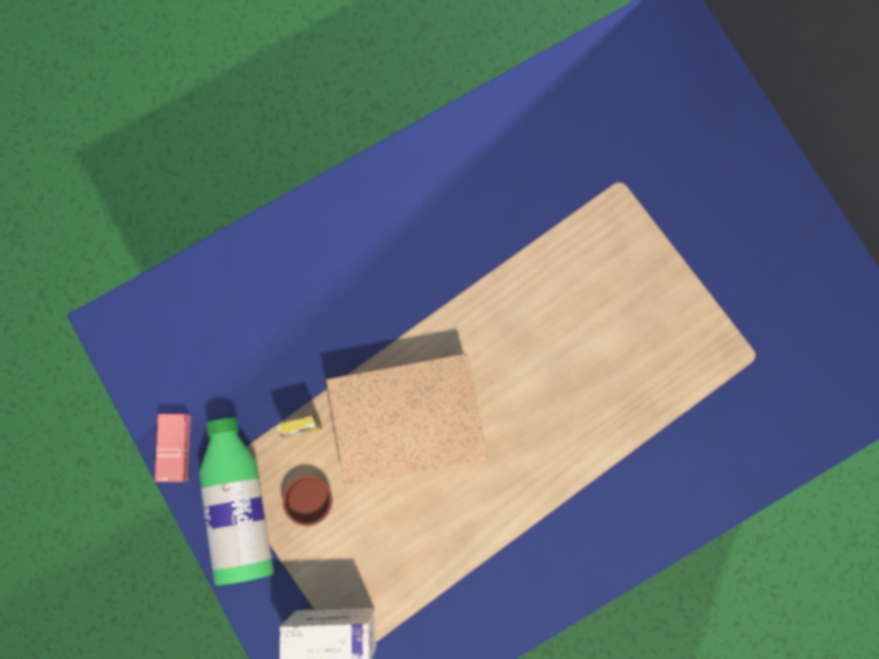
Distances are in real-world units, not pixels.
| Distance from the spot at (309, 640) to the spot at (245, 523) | 132 mm |
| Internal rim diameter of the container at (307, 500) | 45 mm |
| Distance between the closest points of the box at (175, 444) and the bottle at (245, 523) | 20 mm |
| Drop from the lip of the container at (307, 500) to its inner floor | 19 mm |
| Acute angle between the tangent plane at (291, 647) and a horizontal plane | 0 deg |
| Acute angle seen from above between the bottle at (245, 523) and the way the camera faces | 10 deg |
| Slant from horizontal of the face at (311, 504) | 0 deg |
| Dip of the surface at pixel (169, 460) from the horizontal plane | 0 deg |
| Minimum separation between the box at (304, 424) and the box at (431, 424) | 17 mm |
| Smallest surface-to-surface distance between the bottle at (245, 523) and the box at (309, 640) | 44 mm |
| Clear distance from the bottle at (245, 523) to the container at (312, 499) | 18 mm |
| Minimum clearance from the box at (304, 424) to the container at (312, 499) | 42 mm |
